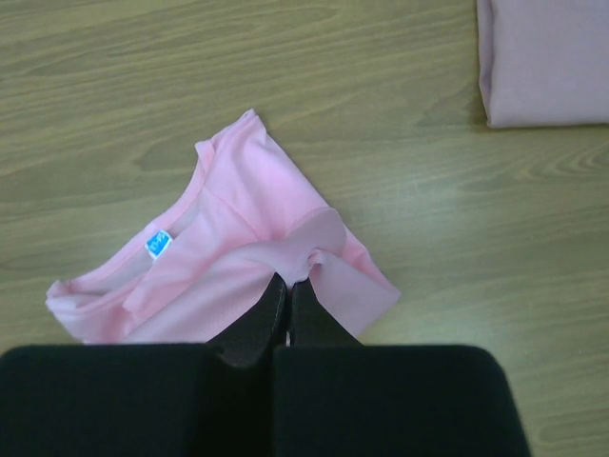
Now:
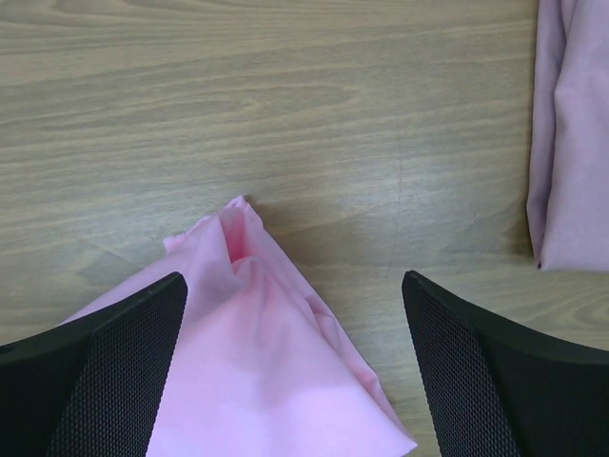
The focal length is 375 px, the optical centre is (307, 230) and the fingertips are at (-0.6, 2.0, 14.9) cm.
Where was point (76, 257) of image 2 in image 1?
[131, 149]
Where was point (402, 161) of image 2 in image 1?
[377, 58]
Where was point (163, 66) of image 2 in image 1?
[195, 3]
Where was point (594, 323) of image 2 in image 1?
[547, 176]
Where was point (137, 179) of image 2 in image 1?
[177, 87]
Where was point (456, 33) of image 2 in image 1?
out of view
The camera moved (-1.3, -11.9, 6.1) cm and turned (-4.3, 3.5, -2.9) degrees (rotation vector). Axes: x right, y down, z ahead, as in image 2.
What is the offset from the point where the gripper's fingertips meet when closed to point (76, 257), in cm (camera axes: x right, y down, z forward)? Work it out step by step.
In image 1: (131, 149)
Lens distortion: small
Corrected for the turn = (131, 149) rotated by (4.3, -3.5, 2.9) degrees = (103, 106)
Parallax in y = 106 - 257 = -151 px
Pixels from centre = 106 - 230 = -124 px
Depth = (focal length * move down - pixels from centre * move ahead) / parallax = (375 * (-11.9) - (-124) * 6.1) / (-151) = (-4462.5 - (-756.4)) / (-151) = -3706.1 / (-151) = 24.5 cm
Right of the camera: about -15.3 cm
Down from the camera: about 1.8 cm
From the fingertips = (right, down, depth) - fingertips = (-15.3, 1.8, 24.5) - (-0.6, 2.0, 14.9) = (-14.7, -0.2, 9.6) cm
Would closing now pinch that exact spot? no
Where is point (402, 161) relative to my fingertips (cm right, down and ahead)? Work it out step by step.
In image 1: (377, 58)
Lens distortion: small
Corrected for the turn = (377, 58) rotated by (4.3, -3.5, 2.9) degrees = (365, 28)
Parallax in y = 28 - 161 = -133 px
Pixels from centre = 28 - 230 = -202 px
Depth = (focal length * move down - pixels from centre * move ahead) / parallax = (375 * (-11.9) - (-202) * 6.1) / (-133) = (-4462.5 - (-1232.2)) / (-133) = -3230.3 / (-133) = 24.3 cm
Right of the camera = (x - centre x) * depth / focal length = (402 - 307) * 24.3 / 375 = 6.2 cm
Down from the camera = (y - centre y) * depth / focal length = (161 - 230) * 24.3 / 375 = -4.5 cm
From the fingertips = (right, down, depth) - fingertips = (6.2, -4.5, 24.3) - (-0.6, 2.0, 14.9) = (6.8, -6.5, 9.4) cm
Would closing now pinch that exact spot? no
